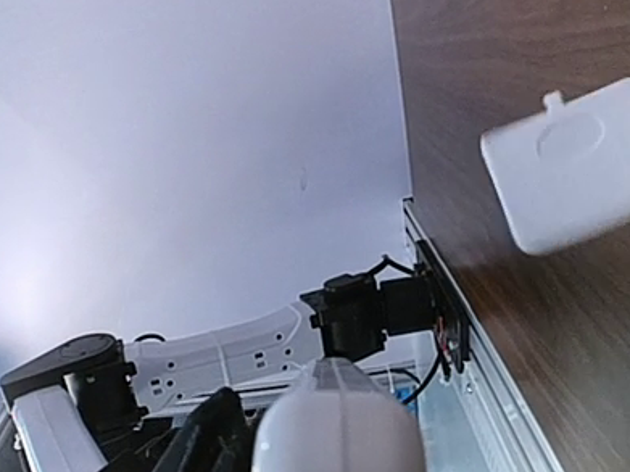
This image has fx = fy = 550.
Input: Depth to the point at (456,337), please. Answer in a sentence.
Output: The point at (456,337) sits about 508 millimetres away.
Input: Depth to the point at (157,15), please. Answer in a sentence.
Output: The point at (157,15) sits about 665 millimetres away.
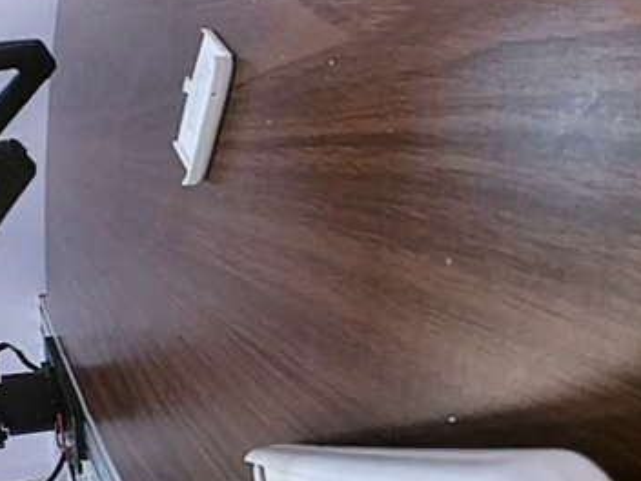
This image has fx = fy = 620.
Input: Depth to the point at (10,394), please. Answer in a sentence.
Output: The point at (10,394) sits about 543 millimetres away.
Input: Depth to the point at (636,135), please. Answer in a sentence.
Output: The point at (636,135) sits about 81 millimetres away.
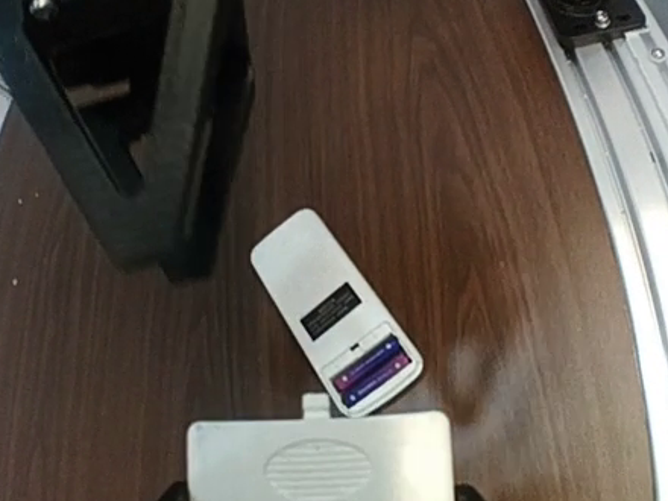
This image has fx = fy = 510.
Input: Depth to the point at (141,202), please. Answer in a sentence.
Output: The point at (141,202) sits about 107 millimetres away.
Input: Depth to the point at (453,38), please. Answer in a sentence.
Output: The point at (453,38) sits about 362 millimetres away.
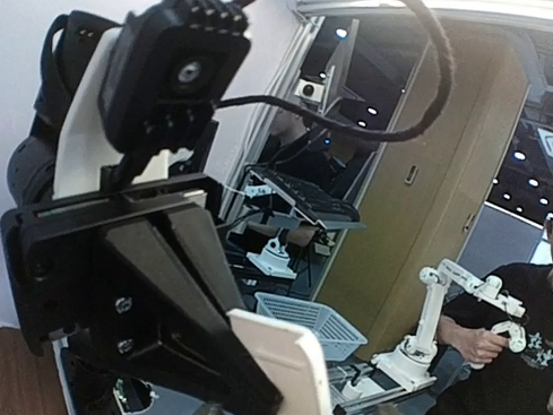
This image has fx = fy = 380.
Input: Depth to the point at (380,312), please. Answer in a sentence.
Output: The point at (380,312) sits about 2676 millimetres away.
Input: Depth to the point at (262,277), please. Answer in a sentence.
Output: The point at (262,277) sits about 1352 millimetres away.
